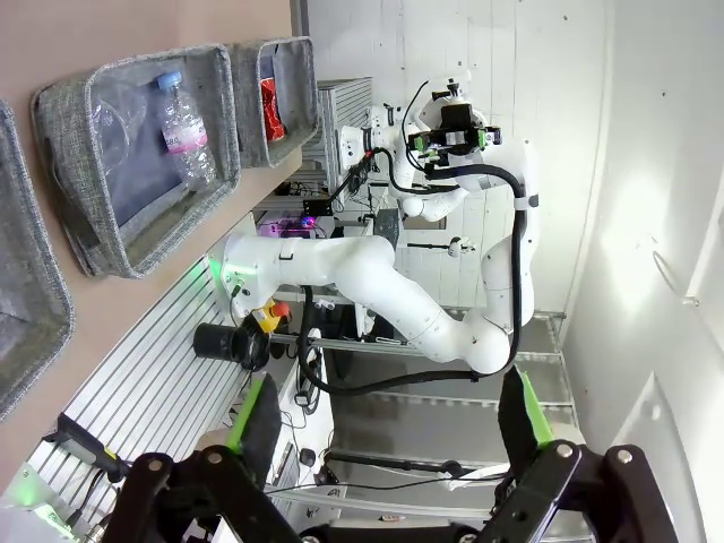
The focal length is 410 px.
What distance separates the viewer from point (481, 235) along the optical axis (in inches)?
142.54

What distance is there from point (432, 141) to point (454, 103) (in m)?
0.12

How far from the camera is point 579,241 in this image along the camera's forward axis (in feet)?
11.31

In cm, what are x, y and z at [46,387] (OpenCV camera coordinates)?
(-33.4, 11.3, 32.5)

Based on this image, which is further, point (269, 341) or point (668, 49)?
point (668, 49)

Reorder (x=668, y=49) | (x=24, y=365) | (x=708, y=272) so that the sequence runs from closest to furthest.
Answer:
(x=24, y=365)
(x=708, y=272)
(x=668, y=49)

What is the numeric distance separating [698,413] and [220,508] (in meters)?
2.17

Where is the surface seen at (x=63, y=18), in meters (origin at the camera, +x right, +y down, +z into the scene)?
(-0.317, -0.273, 0.277)

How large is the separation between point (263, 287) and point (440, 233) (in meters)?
2.60

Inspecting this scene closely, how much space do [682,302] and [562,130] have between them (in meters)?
1.91

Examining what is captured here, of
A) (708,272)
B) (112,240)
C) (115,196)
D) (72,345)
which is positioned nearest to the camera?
(112,240)

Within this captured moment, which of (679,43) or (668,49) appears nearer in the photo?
(679,43)

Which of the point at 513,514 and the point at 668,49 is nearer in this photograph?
the point at 513,514

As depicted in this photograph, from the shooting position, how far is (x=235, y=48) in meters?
0.57

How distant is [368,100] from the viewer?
8.333 feet

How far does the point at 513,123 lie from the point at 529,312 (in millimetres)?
2785

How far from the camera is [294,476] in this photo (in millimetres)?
1151

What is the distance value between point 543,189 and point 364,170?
1.90m

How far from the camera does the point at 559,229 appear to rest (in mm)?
3449

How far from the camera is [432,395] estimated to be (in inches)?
129.49

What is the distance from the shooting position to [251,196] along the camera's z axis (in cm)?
78.8

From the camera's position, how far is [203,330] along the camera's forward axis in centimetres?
85.6

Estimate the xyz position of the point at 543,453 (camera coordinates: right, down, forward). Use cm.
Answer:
(4.6, 4.5, 9.3)
